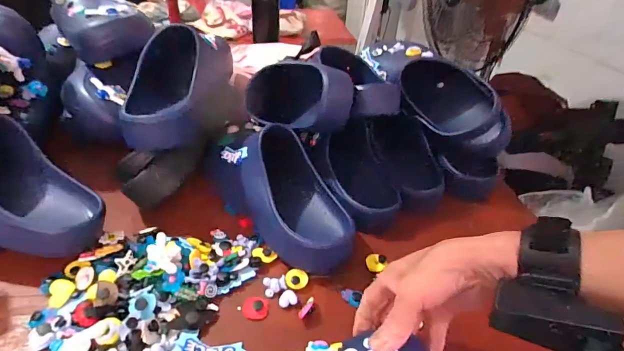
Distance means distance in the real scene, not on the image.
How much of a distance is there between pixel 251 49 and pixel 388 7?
1475 millimetres

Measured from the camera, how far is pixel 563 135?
1.112 m

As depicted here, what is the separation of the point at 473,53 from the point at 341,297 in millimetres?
896

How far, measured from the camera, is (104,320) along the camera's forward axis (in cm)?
35.3

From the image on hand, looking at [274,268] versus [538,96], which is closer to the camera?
[274,268]

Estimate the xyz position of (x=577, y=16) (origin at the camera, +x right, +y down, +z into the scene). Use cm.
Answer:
(93.7, -56.3, 135.2)

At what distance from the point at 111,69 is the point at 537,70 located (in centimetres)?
157.8

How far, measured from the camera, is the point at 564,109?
113.2 cm

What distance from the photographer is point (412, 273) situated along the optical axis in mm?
299

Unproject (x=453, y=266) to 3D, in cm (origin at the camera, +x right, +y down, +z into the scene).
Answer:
(10.6, 6.8, 28.8)

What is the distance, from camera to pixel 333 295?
16.24 inches

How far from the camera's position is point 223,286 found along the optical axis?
0.409m

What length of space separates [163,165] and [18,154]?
0.503ft

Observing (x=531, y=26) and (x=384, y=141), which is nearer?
(x=384, y=141)

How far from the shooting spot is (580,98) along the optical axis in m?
1.363

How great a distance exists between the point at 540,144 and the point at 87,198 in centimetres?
124.1

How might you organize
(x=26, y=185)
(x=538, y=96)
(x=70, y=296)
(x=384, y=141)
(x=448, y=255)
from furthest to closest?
(x=538, y=96)
(x=384, y=141)
(x=26, y=185)
(x=70, y=296)
(x=448, y=255)

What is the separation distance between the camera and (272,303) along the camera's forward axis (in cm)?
39.9

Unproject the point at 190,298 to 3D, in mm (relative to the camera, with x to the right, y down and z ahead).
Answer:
(-124, 126, 390)

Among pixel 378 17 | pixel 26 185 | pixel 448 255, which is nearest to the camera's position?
pixel 448 255

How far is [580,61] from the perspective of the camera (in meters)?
1.355

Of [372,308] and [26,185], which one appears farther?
[26,185]

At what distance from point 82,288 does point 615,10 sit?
1575 mm
